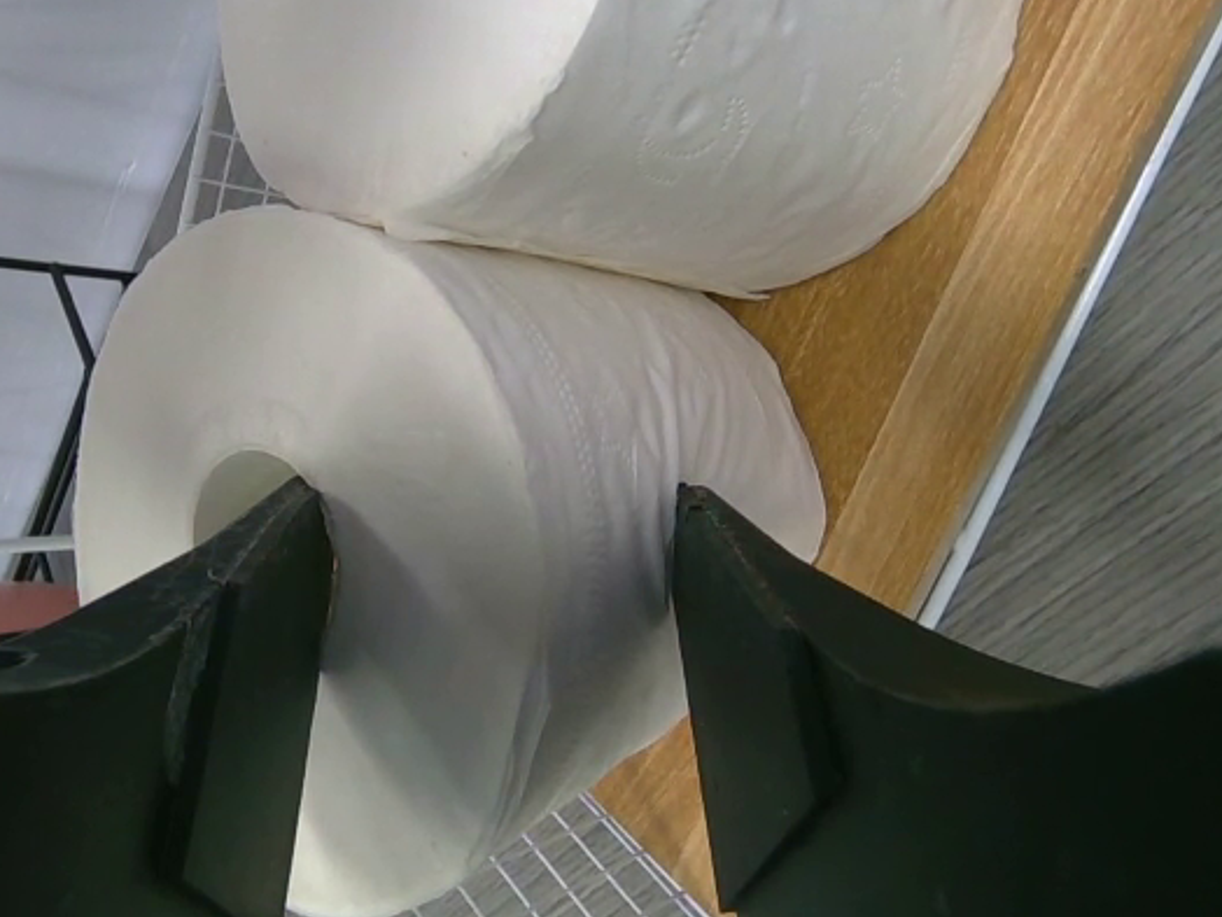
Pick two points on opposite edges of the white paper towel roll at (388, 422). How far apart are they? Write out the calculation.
Actual size: about 10.1 cm
Endpoints: (246, 211), (617, 762)
Size in the image = sqrt((617 - 246)^2 + (762 - 211)^2) = 664 px
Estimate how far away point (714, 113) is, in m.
0.126
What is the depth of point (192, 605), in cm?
9.2
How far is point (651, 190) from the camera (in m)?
0.133
